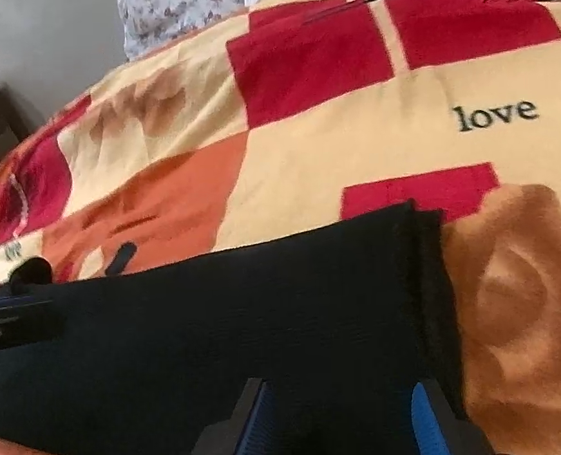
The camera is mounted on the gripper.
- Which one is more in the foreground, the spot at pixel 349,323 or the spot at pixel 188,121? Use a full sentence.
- Between the spot at pixel 349,323 and the spot at pixel 188,121, the one more in the foreground is the spot at pixel 349,323.
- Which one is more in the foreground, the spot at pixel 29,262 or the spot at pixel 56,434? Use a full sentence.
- Between the spot at pixel 29,262 and the spot at pixel 56,434, the one more in the foreground is the spot at pixel 56,434.
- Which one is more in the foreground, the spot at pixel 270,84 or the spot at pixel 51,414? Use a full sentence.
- Between the spot at pixel 270,84 and the spot at pixel 51,414, the one more in the foreground is the spot at pixel 51,414.
